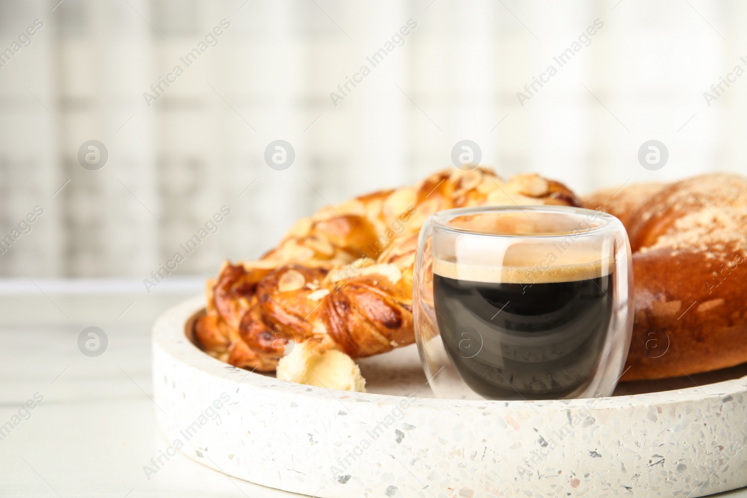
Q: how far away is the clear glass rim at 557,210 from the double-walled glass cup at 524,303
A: 5 cm
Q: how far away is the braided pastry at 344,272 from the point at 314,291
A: 2 cm
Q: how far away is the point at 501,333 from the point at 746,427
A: 9 cm
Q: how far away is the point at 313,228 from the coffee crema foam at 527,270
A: 15 cm
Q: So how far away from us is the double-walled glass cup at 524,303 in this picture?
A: 35 cm
